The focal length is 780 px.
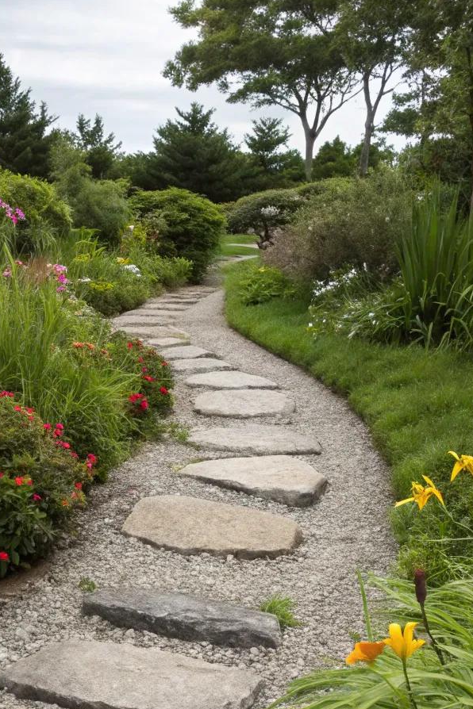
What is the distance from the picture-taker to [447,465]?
354cm

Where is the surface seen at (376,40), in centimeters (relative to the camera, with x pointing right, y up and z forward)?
(327, 738, 1998)

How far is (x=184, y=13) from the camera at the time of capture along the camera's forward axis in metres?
29.0

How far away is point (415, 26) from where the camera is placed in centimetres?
976

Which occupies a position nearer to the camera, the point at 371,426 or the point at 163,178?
the point at 371,426

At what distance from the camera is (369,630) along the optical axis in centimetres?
172

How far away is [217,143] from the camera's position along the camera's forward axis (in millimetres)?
22298

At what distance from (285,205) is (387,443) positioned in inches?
455

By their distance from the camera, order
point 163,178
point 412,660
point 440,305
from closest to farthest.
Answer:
point 412,660
point 440,305
point 163,178

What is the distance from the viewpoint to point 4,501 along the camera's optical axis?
112 inches

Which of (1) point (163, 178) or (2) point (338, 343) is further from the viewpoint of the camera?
(1) point (163, 178)

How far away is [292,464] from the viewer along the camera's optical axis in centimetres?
432

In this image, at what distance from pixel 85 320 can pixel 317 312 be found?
3.07 metres

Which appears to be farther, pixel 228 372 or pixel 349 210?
pixel 349 210

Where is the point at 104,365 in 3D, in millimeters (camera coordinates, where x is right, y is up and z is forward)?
(-851, -77, 4974)

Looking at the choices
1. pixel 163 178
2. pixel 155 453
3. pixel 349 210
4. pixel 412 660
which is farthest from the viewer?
pixel 163 178

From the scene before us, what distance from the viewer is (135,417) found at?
5.00m

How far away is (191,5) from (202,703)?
98.4 ft

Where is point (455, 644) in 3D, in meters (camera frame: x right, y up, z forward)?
(0.54, -0.72, 1.90)

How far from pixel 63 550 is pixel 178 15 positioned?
2888 cm

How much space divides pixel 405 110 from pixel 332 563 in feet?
98.4

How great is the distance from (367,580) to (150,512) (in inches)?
45.6

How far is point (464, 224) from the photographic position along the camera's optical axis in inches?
248
